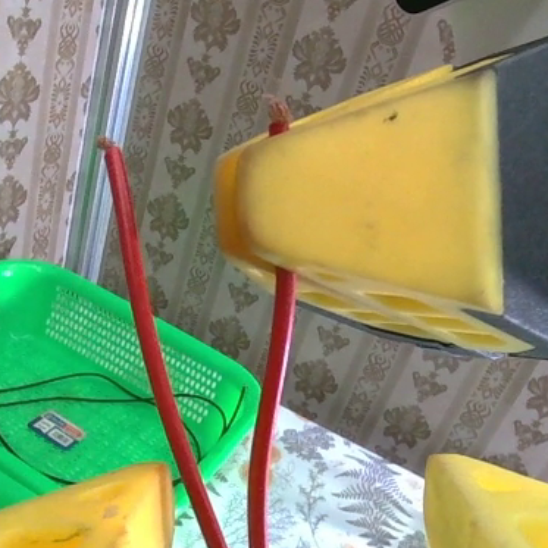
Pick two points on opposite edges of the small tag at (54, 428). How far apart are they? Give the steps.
Physical size ~ 5.3 cm
Opposite edges: (37, 417), (77, 442)
Size in pixels = sqrt((77 - 37)**2 + (442 - 417)**2) = 47 px
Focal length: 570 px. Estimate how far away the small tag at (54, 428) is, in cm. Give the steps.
Depth = focal length * physical size / size in pixels = 570 * 5.3 / 47 = 64.3 cm
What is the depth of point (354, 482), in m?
0.692
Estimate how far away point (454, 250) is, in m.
0.077
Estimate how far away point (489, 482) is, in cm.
8.0
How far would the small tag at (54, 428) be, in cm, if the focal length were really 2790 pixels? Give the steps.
Depth = focal length * physical size / size in pixels = 2790 * 5.3 / 47 = 314.6 cm
